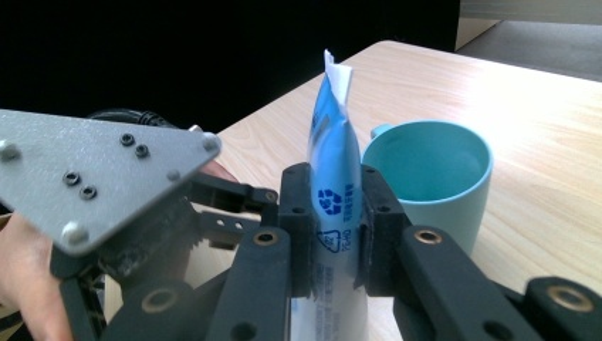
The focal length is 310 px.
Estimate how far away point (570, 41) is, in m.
1.51
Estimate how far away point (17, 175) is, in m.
0.11
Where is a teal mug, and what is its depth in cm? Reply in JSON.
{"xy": [432, 157], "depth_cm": 25.7}
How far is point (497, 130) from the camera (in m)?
0.35
